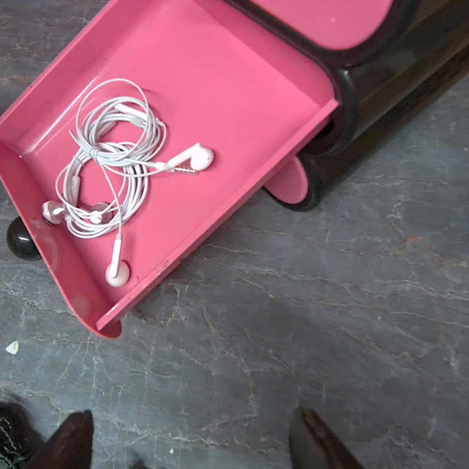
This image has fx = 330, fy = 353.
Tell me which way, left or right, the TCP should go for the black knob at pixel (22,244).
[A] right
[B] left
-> B
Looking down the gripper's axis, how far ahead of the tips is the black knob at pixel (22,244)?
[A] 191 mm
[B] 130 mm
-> B
